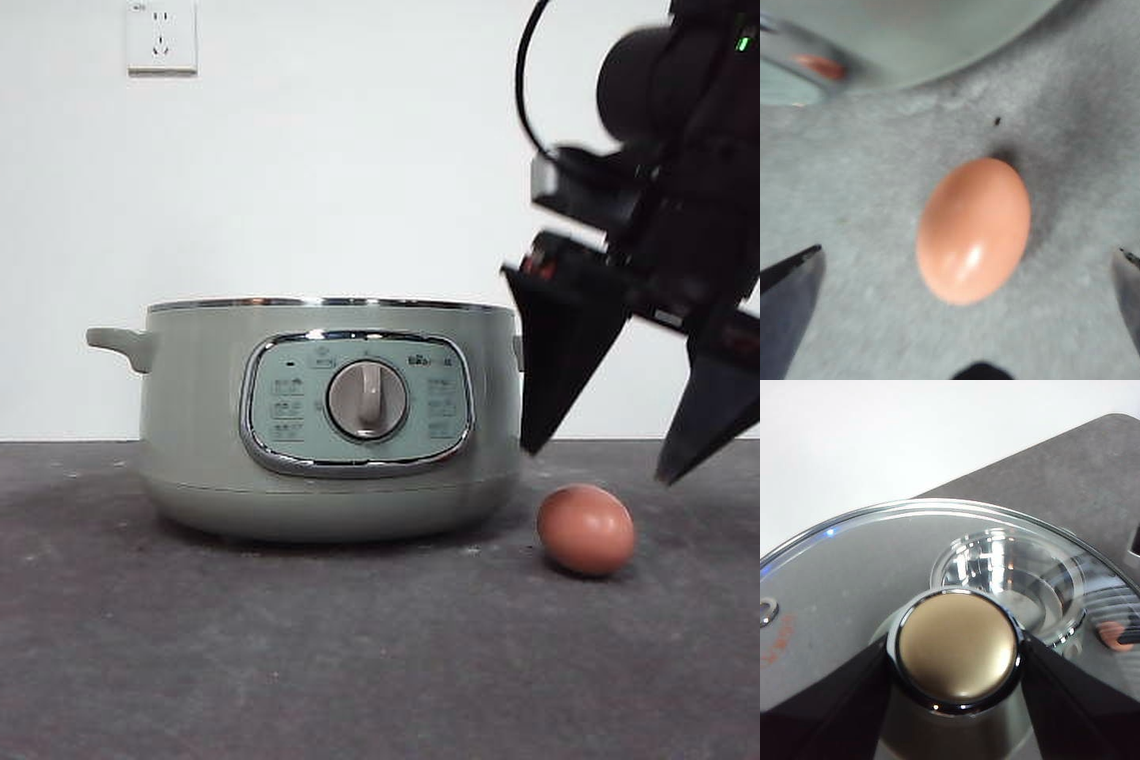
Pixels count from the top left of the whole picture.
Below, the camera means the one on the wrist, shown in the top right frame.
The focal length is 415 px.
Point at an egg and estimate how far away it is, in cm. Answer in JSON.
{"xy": [975, 230], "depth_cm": 14.9}
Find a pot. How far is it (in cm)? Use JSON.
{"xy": [951, 13], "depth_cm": 10.9}
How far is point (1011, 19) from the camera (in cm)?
13.2
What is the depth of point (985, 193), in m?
0.151
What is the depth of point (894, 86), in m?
0.146
